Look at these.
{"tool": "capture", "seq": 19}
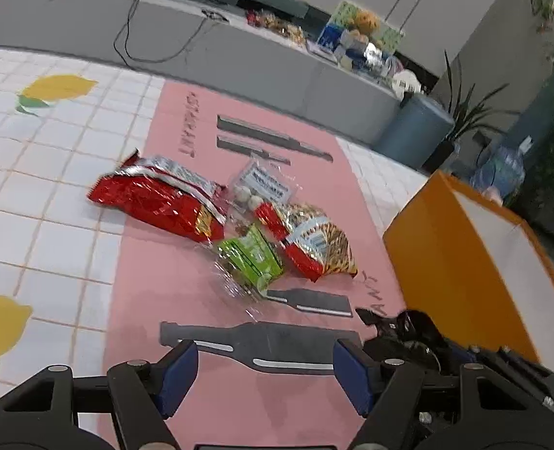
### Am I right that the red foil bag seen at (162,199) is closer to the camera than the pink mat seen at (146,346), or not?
no

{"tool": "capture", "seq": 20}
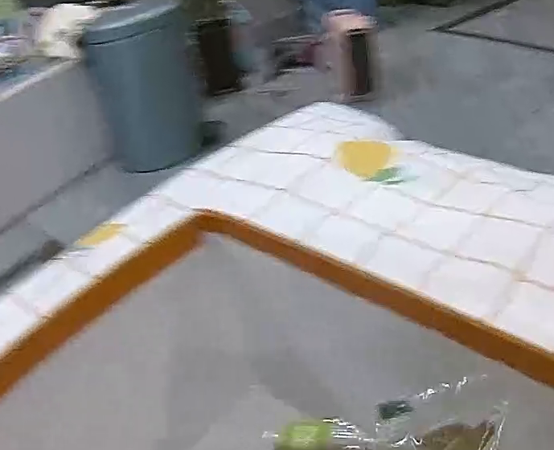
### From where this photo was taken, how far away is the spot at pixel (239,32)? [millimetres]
1805 millimetres

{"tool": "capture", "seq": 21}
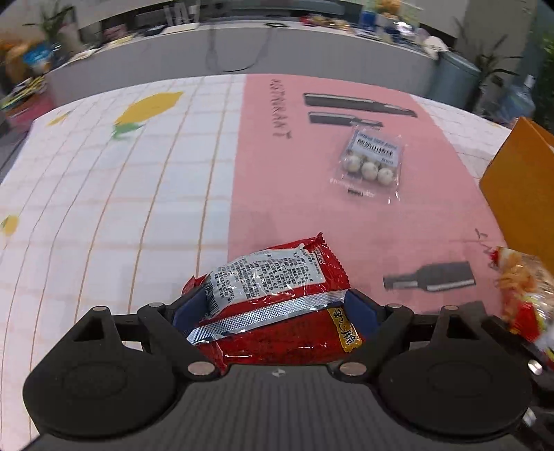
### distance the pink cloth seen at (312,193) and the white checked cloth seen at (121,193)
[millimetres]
170 millimetres

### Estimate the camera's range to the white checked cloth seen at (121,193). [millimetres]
202 millimetres

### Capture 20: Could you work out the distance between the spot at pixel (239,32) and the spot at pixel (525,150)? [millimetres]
956 millimetres

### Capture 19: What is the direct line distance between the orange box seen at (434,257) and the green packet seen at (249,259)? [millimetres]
197 millimetres

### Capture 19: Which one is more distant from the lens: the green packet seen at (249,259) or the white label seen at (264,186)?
the white label

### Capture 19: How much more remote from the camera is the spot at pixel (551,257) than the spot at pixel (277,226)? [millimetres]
2054 millimetres

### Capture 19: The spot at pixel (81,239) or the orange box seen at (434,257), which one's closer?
the spot at pixel (81,239)

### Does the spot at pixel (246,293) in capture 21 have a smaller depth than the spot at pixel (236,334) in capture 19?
yes

